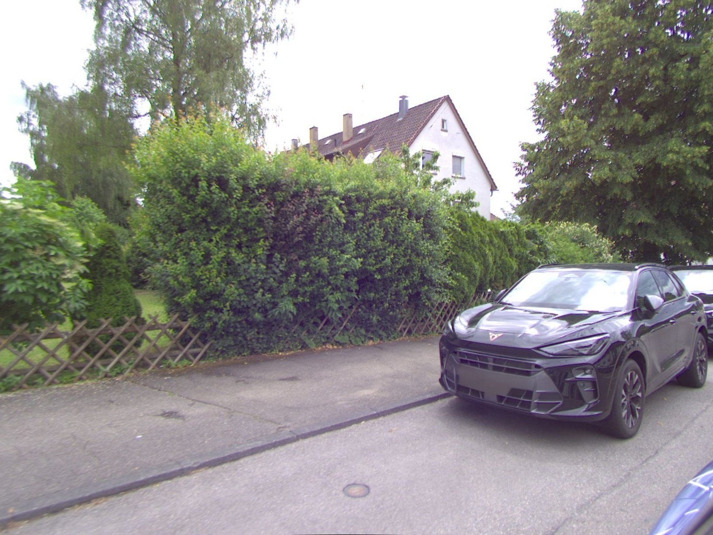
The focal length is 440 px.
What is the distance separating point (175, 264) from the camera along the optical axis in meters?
6.12

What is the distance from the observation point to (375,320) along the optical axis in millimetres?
7957

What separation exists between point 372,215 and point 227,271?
2821mm

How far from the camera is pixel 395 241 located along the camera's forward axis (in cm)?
810

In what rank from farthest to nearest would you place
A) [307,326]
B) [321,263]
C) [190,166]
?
1. [307,326]
2. [321,263]
3. [190,166]

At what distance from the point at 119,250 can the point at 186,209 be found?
4.26 ft

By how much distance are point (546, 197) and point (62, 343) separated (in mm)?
22971

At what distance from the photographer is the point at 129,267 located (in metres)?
6.20

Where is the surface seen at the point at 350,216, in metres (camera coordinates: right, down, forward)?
(-0.12, -0.82, 7.42)

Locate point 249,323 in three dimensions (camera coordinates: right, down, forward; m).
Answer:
(-1.60, 0.81, 6.58)

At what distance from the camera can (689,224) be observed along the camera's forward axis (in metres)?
18.7

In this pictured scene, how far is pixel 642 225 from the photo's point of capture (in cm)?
1819

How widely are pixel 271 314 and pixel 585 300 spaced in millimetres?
4386

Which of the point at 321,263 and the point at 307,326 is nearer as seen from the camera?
the point at 321,263

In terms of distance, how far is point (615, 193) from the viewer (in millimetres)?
21177

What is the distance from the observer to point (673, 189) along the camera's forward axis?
2024 centimetres

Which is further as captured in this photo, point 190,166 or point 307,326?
point 307,326

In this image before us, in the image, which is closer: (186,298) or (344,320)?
(186,298)

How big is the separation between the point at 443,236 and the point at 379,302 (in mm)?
2036

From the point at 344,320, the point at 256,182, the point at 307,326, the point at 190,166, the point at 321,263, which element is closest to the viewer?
the point at 190,166

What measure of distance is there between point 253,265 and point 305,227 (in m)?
1.09

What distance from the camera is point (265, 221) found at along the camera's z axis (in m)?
6.26

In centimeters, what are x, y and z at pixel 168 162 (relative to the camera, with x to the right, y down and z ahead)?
(-233, -124, 542)
